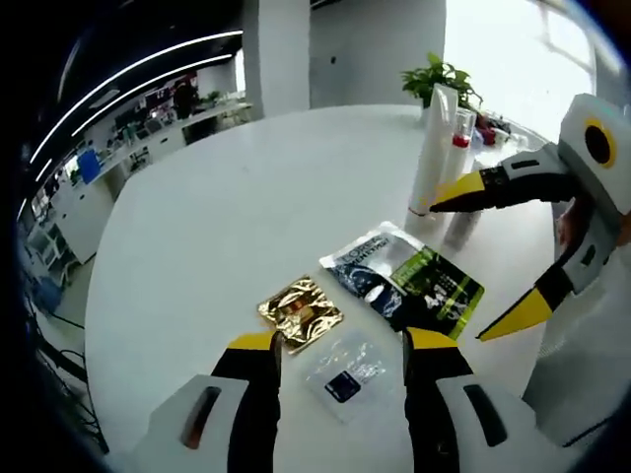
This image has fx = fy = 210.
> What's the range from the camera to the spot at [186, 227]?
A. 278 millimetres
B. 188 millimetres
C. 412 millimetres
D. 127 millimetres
A
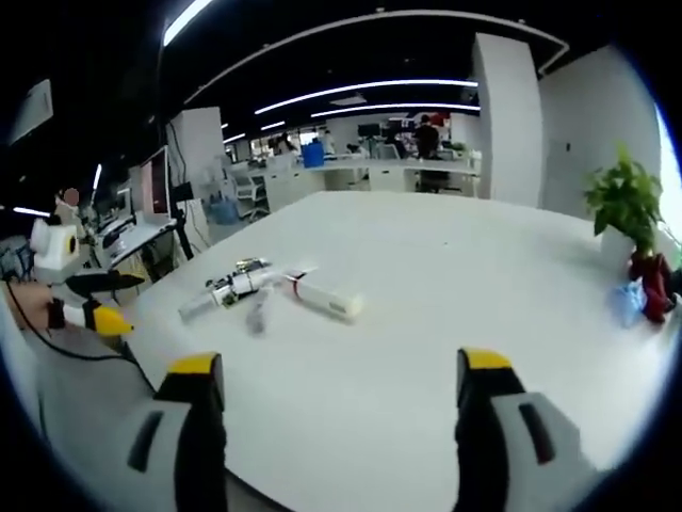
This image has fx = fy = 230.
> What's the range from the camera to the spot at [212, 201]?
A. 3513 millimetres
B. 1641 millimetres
A
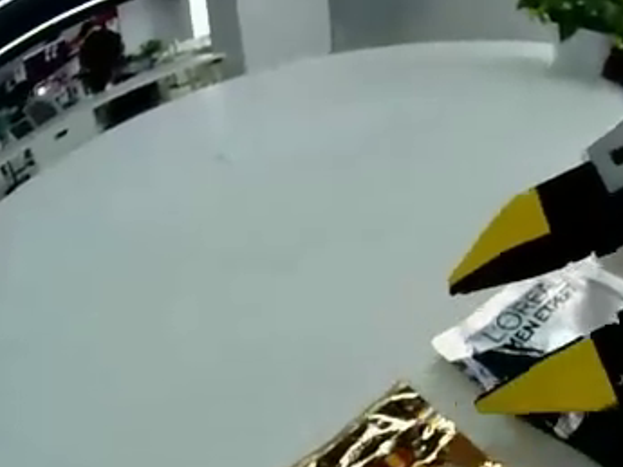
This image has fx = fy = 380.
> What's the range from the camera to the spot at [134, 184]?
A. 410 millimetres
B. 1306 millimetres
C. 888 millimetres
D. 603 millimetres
A
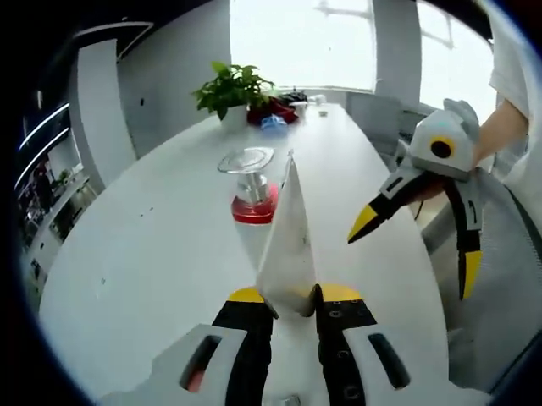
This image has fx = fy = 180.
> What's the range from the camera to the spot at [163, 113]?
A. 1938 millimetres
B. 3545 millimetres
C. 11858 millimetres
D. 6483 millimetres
A
